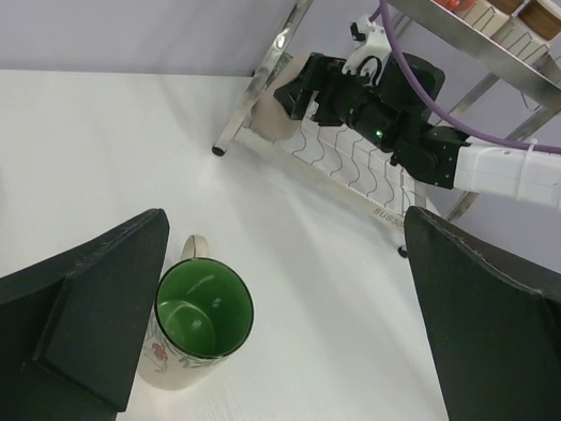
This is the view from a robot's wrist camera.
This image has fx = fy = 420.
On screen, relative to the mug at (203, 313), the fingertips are higher.
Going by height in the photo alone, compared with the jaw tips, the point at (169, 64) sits higher.
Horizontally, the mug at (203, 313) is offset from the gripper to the left.
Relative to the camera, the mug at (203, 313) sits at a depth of 0.499 meters.
